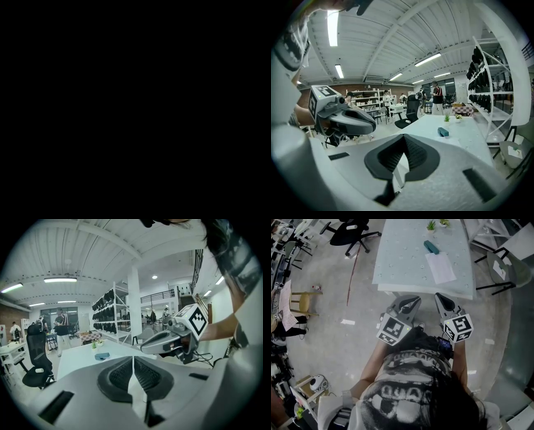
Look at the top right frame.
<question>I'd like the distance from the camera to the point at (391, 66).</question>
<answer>about 303.2 cm</answer>
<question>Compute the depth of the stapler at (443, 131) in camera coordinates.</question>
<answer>about 32.7 cm</answer>
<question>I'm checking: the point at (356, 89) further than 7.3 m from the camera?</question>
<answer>no</answer>
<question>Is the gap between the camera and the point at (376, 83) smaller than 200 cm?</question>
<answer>no</answer>
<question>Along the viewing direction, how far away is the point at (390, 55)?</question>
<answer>about 220.5 cm</answer>
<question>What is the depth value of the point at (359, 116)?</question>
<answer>about 14.4 cm</answer>
